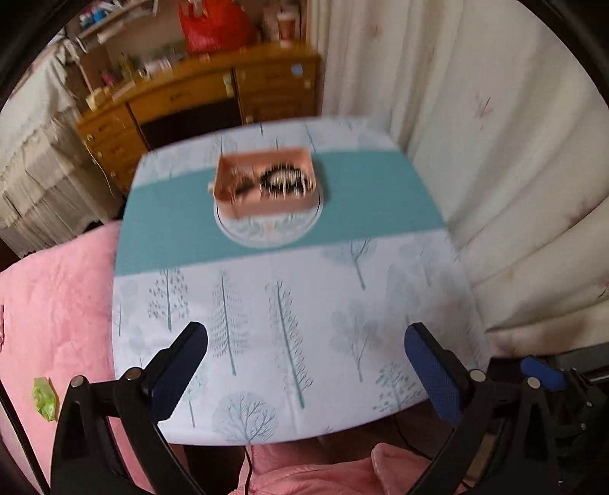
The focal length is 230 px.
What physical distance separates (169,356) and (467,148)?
0.443m

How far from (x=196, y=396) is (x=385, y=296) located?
332mm

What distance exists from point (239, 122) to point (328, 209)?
815mm

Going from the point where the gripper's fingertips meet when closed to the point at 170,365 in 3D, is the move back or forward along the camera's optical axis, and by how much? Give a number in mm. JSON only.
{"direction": "back", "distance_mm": 57}

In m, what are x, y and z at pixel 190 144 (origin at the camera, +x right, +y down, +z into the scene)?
(-0.289, -0.289, 0.499)

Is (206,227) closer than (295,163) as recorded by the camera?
Yes

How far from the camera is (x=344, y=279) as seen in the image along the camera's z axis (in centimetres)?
36.1

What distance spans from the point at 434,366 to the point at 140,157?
134.1cm

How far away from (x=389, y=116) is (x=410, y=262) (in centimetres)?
41.1

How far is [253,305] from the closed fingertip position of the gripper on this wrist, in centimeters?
22.6

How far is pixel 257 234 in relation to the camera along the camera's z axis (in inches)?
15.38

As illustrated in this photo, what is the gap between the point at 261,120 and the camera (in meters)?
0.933

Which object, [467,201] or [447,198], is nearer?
[467,201]

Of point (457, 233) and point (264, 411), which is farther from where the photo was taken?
point (457, 233)

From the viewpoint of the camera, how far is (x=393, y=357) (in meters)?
0.310

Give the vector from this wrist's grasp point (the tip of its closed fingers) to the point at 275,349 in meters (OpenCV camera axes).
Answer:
(-0.039, 0.096, 0.185)

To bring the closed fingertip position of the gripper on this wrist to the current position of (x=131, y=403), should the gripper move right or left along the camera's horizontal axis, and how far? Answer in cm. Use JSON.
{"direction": "left", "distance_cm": 5.6}

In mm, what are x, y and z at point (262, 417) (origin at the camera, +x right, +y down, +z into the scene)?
(-58, 226, 272)

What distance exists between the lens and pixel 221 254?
37.5 cm

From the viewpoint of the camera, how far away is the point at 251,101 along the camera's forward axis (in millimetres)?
826

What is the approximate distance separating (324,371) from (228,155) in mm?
415

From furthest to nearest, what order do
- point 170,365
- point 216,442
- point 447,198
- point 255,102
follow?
point 255,102, point 447,198, point 216,442, point 170,365

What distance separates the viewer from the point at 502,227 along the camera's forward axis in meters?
0.264

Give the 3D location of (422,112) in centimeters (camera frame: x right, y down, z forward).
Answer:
(26.6, -32.5, 39.9)

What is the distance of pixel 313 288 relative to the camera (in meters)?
0.354

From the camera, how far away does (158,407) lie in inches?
2.37

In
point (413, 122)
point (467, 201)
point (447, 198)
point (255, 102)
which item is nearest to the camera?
point (467, 201)
